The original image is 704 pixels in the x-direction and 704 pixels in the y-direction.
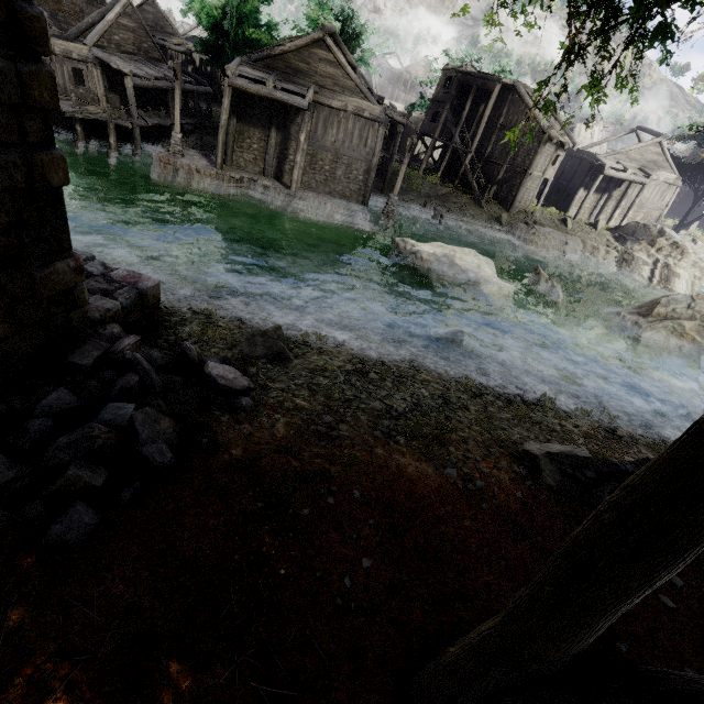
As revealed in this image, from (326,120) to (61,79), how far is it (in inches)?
676

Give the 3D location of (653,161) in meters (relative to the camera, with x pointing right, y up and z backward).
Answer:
(29.17, 18.43, -34.00)

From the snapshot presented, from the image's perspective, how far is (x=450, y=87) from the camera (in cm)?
3309

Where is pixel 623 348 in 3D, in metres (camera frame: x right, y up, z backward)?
(13.28, 0.19, -17.23)

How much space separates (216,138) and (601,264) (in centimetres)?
3463

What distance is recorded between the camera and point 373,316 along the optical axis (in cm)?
1301

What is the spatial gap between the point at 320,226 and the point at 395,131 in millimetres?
13957

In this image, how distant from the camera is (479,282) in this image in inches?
701

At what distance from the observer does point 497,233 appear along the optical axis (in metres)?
29.3

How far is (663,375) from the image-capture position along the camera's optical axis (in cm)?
1599

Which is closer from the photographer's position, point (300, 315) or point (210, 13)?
point (300, 315)

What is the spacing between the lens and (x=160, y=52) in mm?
27359

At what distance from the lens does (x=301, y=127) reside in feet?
69.4

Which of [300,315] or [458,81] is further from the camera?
[458,81]

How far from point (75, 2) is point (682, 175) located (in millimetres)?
63296

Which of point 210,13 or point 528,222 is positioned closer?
point 528,222

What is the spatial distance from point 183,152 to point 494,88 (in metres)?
25.9

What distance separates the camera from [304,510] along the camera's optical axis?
4219 millimetres

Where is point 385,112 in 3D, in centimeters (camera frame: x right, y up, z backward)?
(256, 1822, -2681)

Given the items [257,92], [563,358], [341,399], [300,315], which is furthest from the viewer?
[257,92]

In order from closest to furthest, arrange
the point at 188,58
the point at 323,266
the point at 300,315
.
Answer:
the point at 300,315 → the point at 323,266 → the point at 188,58

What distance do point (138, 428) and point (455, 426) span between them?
17.6ft

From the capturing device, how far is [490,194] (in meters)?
33.5
